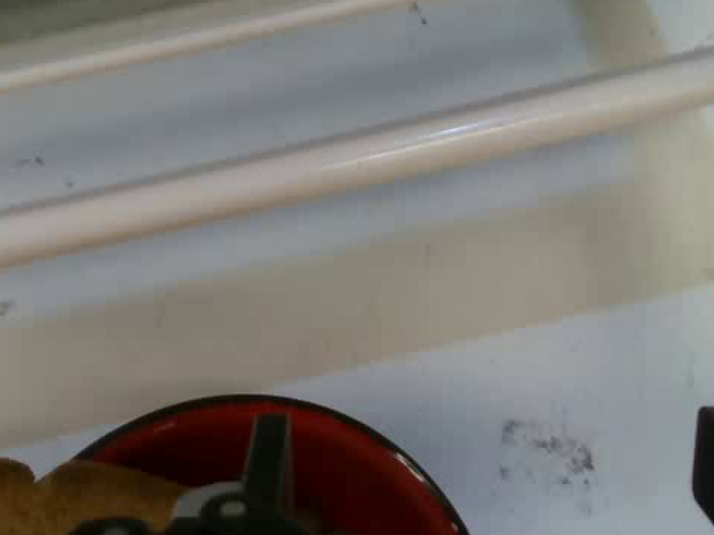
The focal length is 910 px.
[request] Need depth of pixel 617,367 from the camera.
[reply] ~37.5 cm.
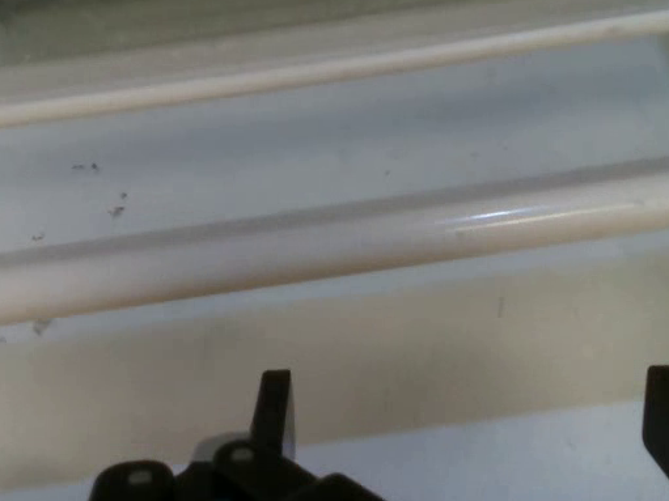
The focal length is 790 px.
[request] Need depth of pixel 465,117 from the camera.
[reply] ~39.5 cm.
